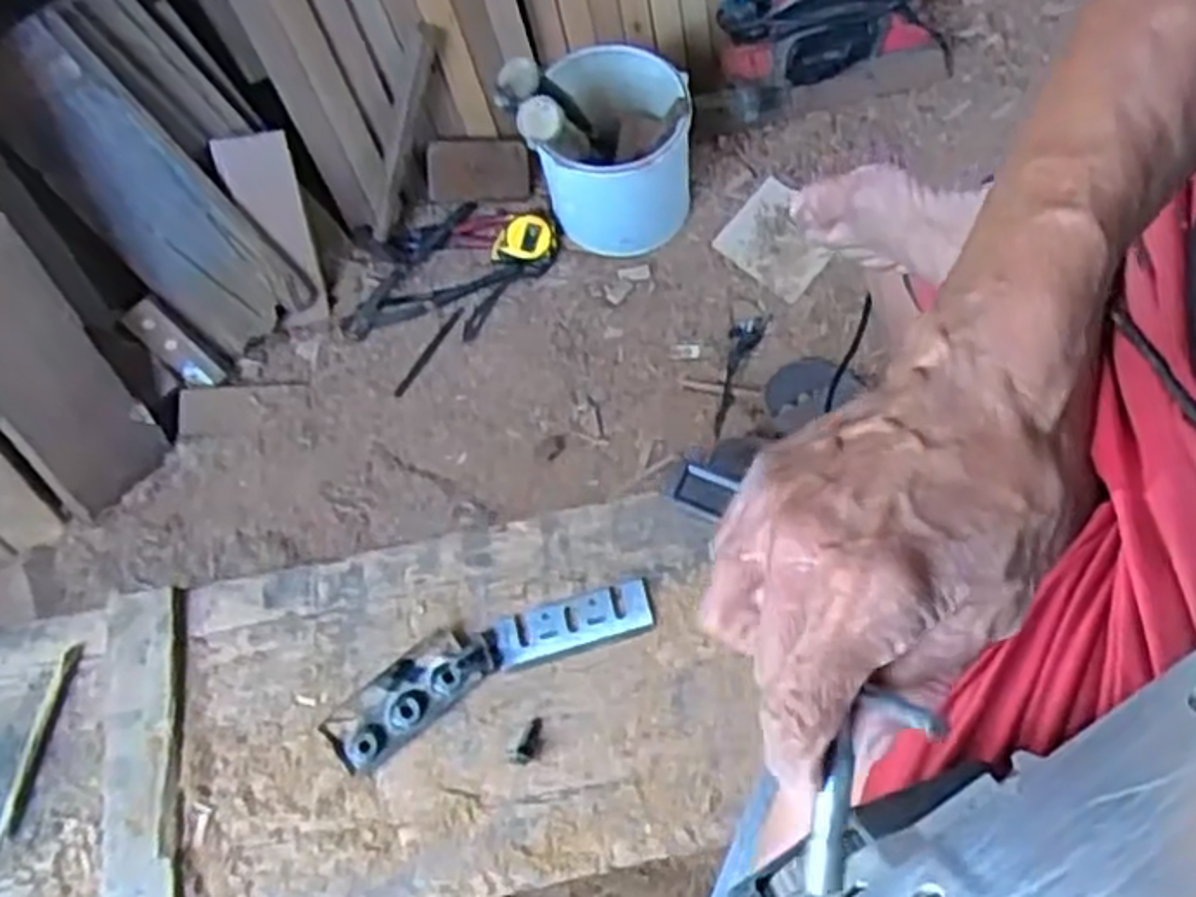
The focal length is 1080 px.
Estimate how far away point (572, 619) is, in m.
0.575
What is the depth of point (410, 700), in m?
0.560
